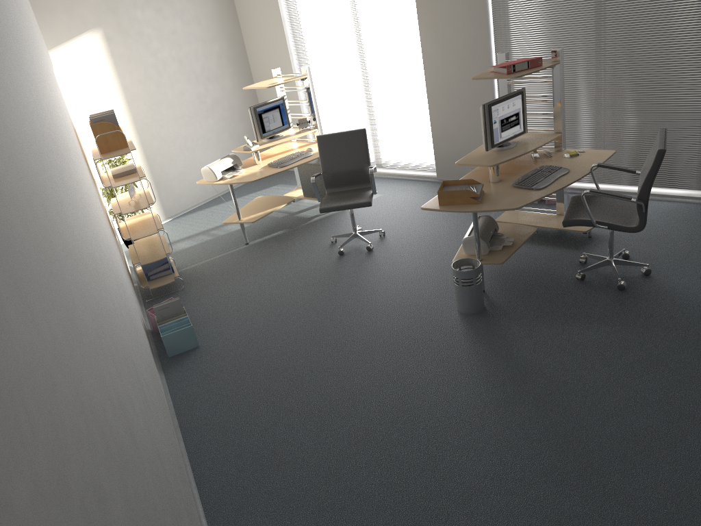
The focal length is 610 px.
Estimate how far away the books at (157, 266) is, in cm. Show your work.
Edges: (143, 273), (169, 264)
Real span ≈ 26.0 cm
Apparent span = √((169 - 143)² + (273 - 264)²) = 28 px
Distance from the camera = focal length × real span / apparent span = 610 × 26.0 / 28 = 566.4 cm
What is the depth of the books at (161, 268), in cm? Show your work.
Edges: (143, 272), (171, 261)
Real span ≈ 29.3 cm
Apparent span = √((171 - 143)² + (272 - 261)²) = 30 px
Distance from the camera = focal length × real span / apparent span = 610 × 29.3 / 30 = 595.8 cm
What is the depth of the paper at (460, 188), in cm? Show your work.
Edges: (442, 190), (482, 187)
Real span ≈ 30.3 cm
Apparent span = √((482 - 442)² + (190 - 187)²) = 40 px
Distance from the camera = focal length × real span / apparent span = 610 × 30.3 / 40 = 462.1 cm
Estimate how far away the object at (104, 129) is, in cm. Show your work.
Edges: (94, 138), (121, 130)
Real span ≈ 25.7 cm
Apparent span = √((121 - 94)² + (138 - 130)²) = 28 px
Distance from the camera = focal length × real span / apparent span = 610 × 25.7 / 28 = 559.9 cm
